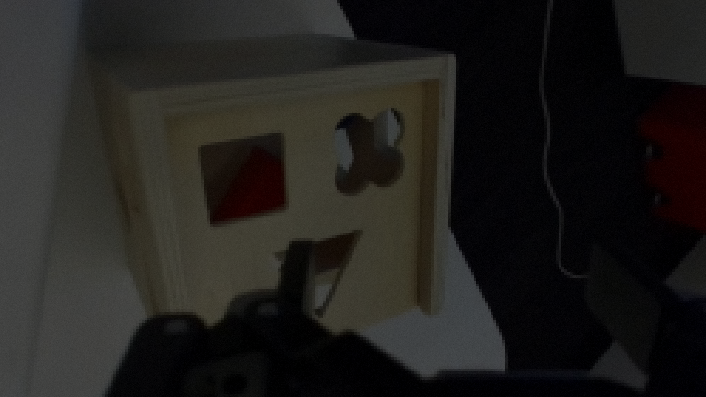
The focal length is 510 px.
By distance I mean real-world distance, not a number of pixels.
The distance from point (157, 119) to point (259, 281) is 8.9 cm.
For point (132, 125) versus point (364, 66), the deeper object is point (364, 66).
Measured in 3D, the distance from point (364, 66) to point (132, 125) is 9.3 cm.
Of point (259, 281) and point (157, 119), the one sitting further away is point (259, 281).
